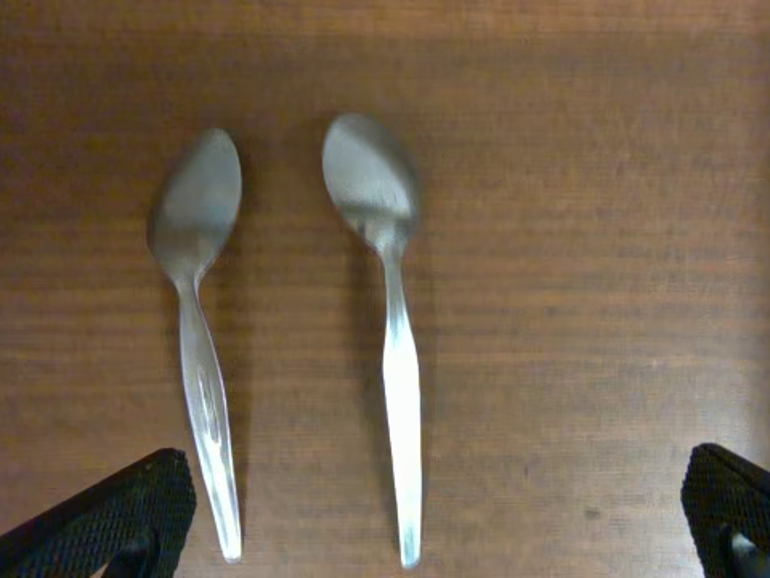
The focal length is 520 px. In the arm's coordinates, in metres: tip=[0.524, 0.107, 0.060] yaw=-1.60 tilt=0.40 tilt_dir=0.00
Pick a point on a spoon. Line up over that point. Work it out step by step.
Spoon: pixel (196, 211)
Going straight down, the gripper lands at: (441, 388)
Offset right in the image ≈ -0.069 m
Offset up in the image ≈ 0.052 m
Image right, in the arm's axes = (cos(yaw), sin(yaw)) = (cos(-1.60), sin(-1.60)) = (-0.029, -1.000)
Image up, in the arm's axes = (-sin(yaw), cos(yaw)) = (1.000, -0.029)
Move = offset right * image right + offset up * image up = -0.069 * (-0.029, -1.000) + 0.052 * (1.000, -0.029) = (0.054, 0.067) m
Goal = tip + move = (0.524, 0.107) + (0.054, 0.067) = (0.578, 0.174) m
Distance to move = sqrt(0.054^2 + 0.067^2) = 0.086 m
Already lined up (within 0.02 m)? 0.086 >= 0.02, so no
